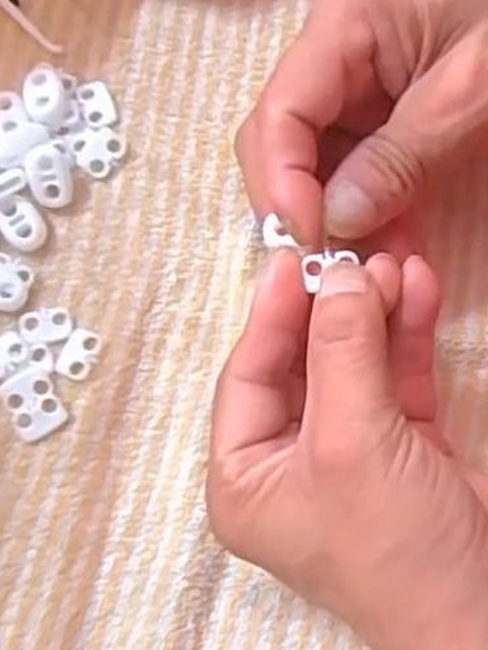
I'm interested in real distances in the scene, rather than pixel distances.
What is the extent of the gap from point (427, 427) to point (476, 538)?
63 mm

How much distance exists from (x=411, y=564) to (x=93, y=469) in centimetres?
13.4

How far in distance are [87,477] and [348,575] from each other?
0.12 metres

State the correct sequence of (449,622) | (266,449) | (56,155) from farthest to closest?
1. (56,155)
2. (266,449)
3. (449,622)

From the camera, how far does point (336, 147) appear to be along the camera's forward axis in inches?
11.72

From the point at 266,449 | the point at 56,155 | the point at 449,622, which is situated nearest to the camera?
the point at 449,622

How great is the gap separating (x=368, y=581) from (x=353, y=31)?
157 millimetres

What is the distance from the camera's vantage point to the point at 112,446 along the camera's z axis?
1.005 feet

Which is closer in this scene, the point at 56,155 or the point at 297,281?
the point at 297,281

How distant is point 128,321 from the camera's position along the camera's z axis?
315 millimetres

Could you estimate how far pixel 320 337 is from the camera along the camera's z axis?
238 millimetres

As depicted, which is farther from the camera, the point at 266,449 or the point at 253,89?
the point at 253,89

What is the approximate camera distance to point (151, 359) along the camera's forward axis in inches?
12.32

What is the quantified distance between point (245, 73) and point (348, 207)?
0.339ft

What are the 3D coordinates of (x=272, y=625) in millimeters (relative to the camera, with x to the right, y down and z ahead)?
(10, 103, 285)

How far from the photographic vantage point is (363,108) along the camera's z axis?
0.29 metres

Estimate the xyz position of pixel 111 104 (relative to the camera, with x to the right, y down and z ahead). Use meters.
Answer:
(-0.050, -0.084, 0.337)

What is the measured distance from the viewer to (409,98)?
260mm

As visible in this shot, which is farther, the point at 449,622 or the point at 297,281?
the point at 297,281

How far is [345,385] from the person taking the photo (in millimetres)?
226

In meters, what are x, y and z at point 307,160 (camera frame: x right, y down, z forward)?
(0.020, -0.050, 0.261)

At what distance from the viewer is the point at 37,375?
1.017 ft

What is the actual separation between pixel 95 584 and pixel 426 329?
0.467 ft
